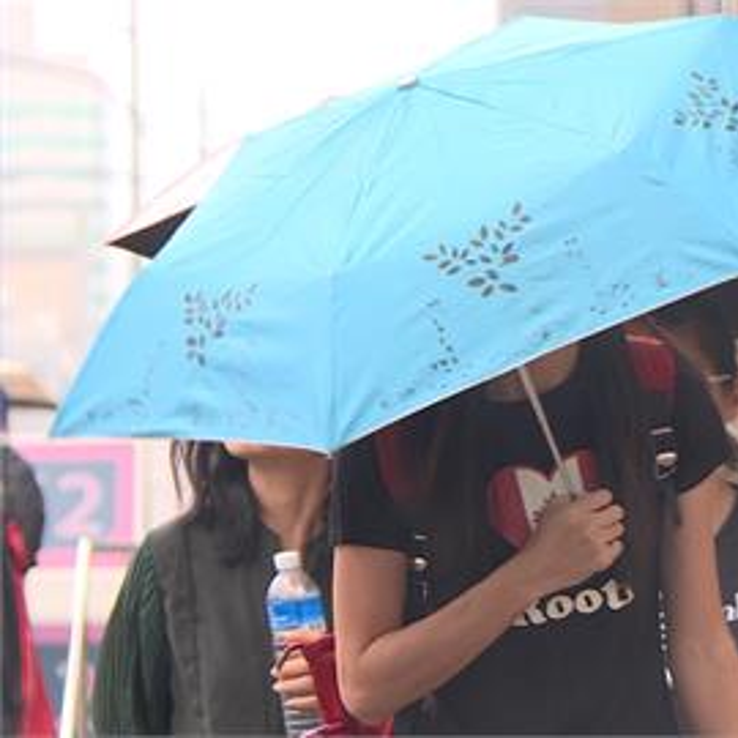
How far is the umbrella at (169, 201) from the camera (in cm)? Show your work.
Endpoints: (127, 252), (240, 138)
Actual size ≈ 27.3 cm
Size in the image = √((240 - 127)² + (252 - 138)²) = 161 px
Focal length ≈ 4690 px
Distance = focal length × actual size / size in the image = 4690 × 27.3 / 161 = 795.3 cm
